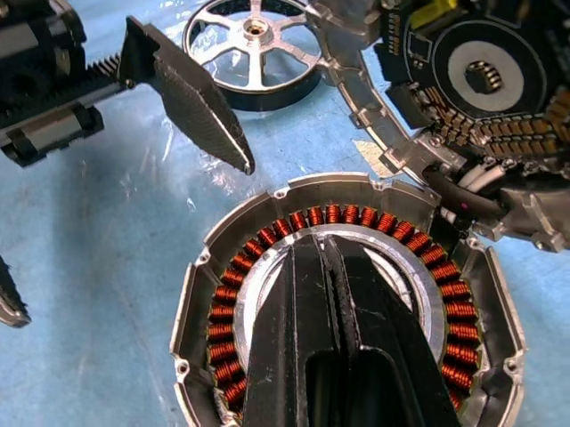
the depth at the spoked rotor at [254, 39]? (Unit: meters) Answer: 0.200 meters
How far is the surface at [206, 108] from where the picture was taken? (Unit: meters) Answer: 0.117 meters
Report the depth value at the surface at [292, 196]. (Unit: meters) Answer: 0.127 meters
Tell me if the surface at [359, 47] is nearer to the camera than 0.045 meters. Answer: no
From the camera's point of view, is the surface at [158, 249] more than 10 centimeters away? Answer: yes
